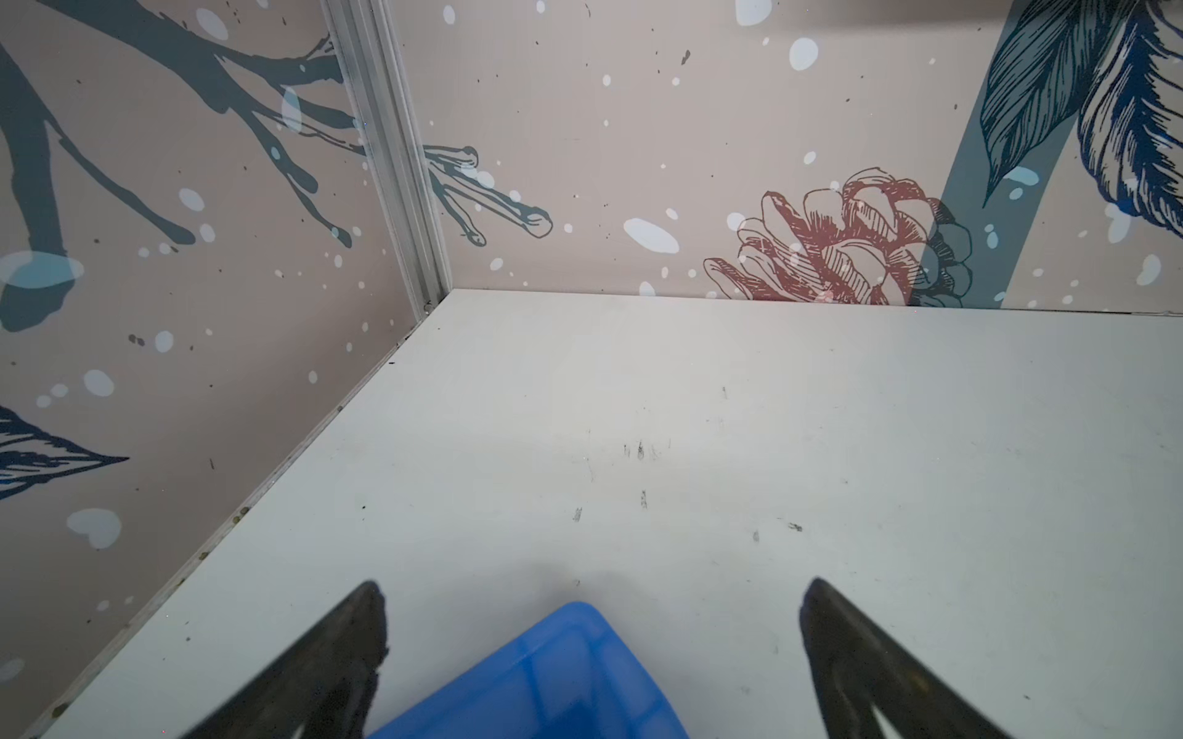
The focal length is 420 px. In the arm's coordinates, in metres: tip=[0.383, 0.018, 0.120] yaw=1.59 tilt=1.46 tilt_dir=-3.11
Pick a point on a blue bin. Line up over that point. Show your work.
Blue bin: pixel (564, 683)
Where the gripper would land: (593, 719)
Error right in the picture ≈ -0.011 m
Error up in the picture ≈ 0.013 m
Picture right, in the arm's axes = (cos(yaw), sin(yaw)) = (cos(1.59), sin(1.59)) = (-0.019, 1.000)
Picture up, in the arm's axes = (-sin(yaw), cos(yaw)) = (-1.000, -0.019)
Move = error right × picture right + error up × picture up = -0.011 × (-0.019, 1.000) + 0.013 × (-1.000, -0.019) = (-0.013, -0.011) m
New position = tip + move = (0.383, 0.018) + (-0.013, -0.011) = (0.370, 0.007) m
Distance to move = √((-0.013)² + (-0.011)²) = 0.017 m
Lined up before moving (within 0.02 m)? 0.017 < 0.02, so yes
